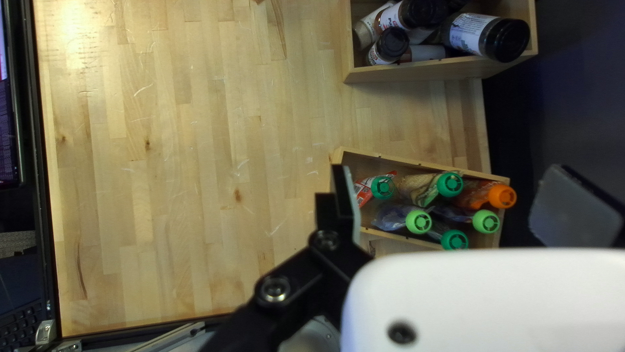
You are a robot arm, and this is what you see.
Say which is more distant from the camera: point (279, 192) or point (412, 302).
Point (279, 192).
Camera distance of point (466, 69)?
Looks like 56.4 centimetres.
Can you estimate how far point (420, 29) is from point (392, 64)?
roughly 6.8 centimetres
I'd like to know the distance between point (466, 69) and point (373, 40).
About 16.1 centimetres apart.
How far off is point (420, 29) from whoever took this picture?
53.0 centimetres, roughly.
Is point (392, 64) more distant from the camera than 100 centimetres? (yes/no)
no
